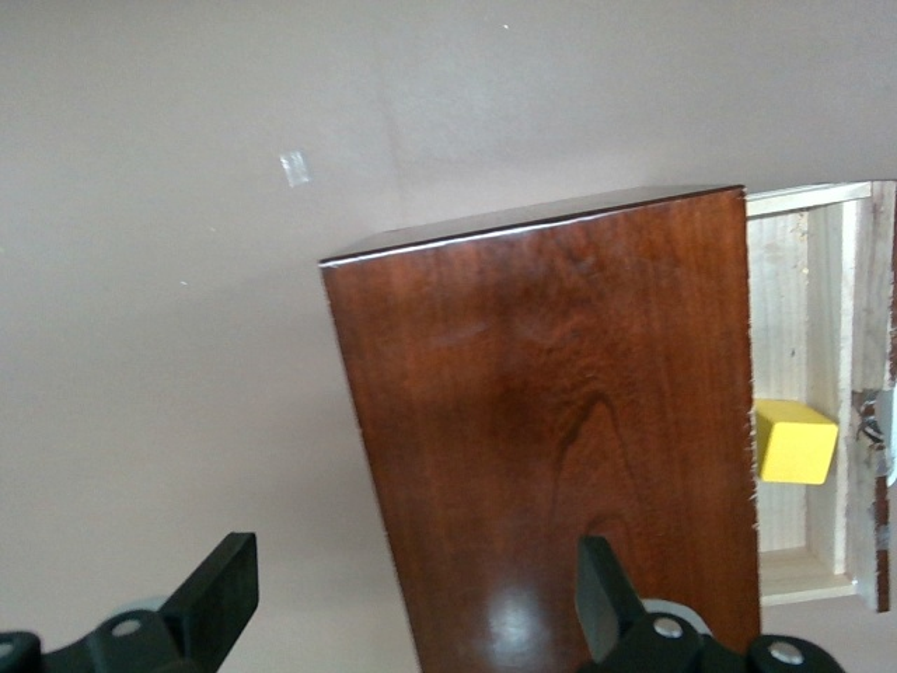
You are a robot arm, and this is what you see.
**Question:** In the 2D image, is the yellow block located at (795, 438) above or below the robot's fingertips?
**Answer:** The yellow block located at (795, 438) appears above the robot's fingertips in the 2D image.

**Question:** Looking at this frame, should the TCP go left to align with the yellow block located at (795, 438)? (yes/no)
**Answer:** no

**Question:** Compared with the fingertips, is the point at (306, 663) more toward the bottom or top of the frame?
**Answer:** The point at (306, 663) is closer to the bottom edge than the fingertips.

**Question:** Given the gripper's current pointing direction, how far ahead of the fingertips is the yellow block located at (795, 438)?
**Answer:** 0.230 meters more.

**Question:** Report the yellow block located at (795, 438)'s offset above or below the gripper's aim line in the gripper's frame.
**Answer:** Move 0.028 meters down.

